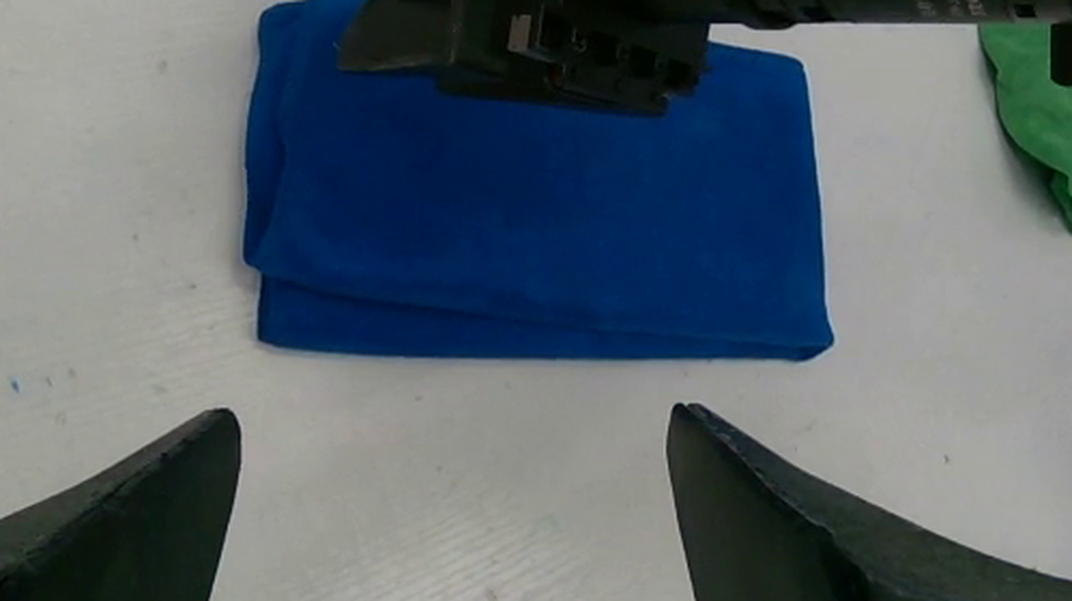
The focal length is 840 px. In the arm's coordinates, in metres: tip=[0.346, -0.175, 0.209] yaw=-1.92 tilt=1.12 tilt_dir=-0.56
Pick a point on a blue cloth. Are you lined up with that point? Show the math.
Blue cloth: pixel (432, 224)
Spot straight below the gripper: (276, 450)
Offset right in the image ≈ 0.059 m
Offset up in the image ≈ 0.096 m
Image right, in the arm's axes = (cos(yaw), sin(yaw)) = (cos(-1.92), sin(-1.92)) = (-0.342, -0.940)
Image up, in the arm's axes = (-sin(yaw), cos(yaw)) = (0.940, -0.342)
Move = offset right * image right + offset up * image up = 0.059 * (-0.342, -0.940) + 0.096 * (0.940, -0.342) = (0.070, -0.088) m
Target = tip + move = (0.346, -0.175) + (0.070, -0.088) = (0.416, -0.263) m
Distance to move = sqrt(0.070^2 + (-0.088)^2) = 0.112 m
Lined up (within 0.02 m)? 0.112 >= 0.02, so no
